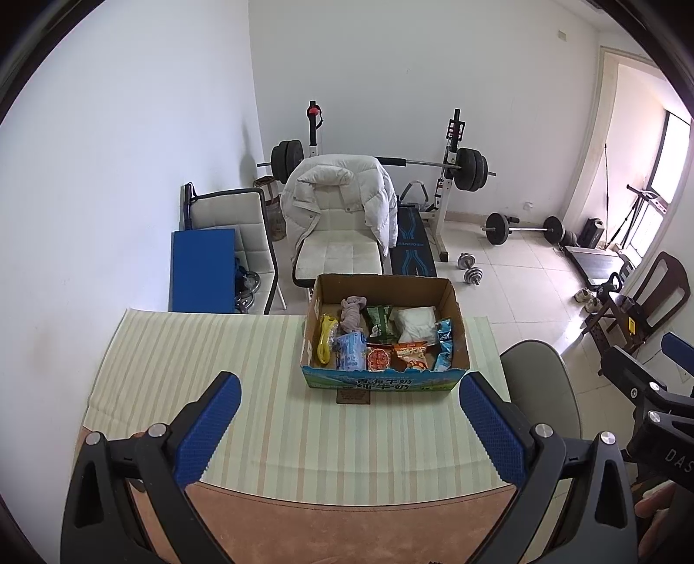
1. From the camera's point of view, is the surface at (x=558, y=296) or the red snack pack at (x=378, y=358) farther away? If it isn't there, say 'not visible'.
the surface at (x=558, y=296)
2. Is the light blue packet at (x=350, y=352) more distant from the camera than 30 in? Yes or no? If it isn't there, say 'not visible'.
no
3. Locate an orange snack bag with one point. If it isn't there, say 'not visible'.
(x=412, y=356)
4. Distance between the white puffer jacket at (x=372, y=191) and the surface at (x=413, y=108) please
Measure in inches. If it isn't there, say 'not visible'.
37.0 in
